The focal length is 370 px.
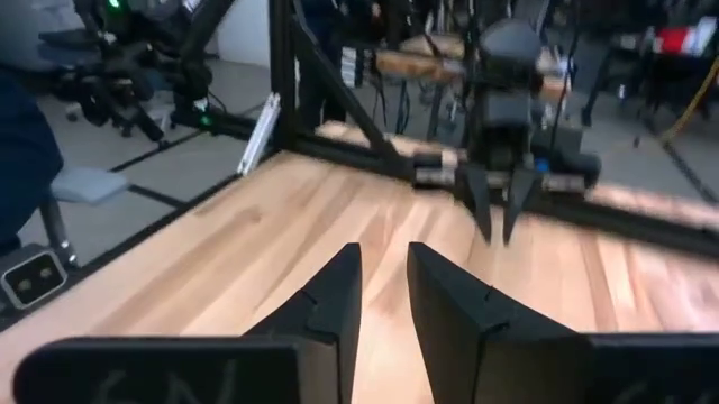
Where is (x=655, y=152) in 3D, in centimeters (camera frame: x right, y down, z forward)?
(238.4, -39.1, 289.3)

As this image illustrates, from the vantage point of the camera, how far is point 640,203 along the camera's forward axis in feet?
1.974

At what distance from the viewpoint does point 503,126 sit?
1.175ft

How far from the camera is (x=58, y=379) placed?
0.035m

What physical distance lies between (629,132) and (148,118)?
3.879 m

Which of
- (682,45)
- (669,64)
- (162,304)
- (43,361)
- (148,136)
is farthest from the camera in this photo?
(669,64)

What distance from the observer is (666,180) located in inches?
97.17

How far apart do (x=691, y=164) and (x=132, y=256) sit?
11.879 ft

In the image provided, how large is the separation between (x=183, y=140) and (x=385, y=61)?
1.082m

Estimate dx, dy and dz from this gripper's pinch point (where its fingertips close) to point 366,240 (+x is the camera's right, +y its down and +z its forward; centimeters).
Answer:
(0.2, 3.4, 37.6)

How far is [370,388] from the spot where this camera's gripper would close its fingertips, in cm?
24.7

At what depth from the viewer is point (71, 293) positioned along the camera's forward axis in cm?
37.2

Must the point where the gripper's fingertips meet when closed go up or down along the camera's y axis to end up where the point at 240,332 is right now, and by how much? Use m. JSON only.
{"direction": "down", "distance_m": 0.107}

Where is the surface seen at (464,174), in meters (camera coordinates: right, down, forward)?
(0.110, -0.027, 0.376)

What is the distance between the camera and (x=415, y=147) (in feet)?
2.452

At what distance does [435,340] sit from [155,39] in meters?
0.749

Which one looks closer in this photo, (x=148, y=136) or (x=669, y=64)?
(x=148, y=136)

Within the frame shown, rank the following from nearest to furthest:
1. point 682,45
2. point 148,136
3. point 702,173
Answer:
point 148,136
point 702,173
point 682,45

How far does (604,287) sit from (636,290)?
0.037m

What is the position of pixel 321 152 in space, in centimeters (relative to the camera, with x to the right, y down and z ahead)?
(-6.5, -9.0, 67.8)

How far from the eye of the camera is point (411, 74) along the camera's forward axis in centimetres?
151.8

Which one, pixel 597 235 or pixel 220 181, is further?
pixel 220 181

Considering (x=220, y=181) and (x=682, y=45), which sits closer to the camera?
(x=220, y=181)

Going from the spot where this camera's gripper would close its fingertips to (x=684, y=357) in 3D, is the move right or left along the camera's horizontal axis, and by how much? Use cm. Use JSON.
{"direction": "right", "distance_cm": 2.2}

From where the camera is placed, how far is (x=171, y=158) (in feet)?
2.167

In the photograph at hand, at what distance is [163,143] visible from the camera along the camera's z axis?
72.5 cm

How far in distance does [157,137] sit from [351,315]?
29.79 inches
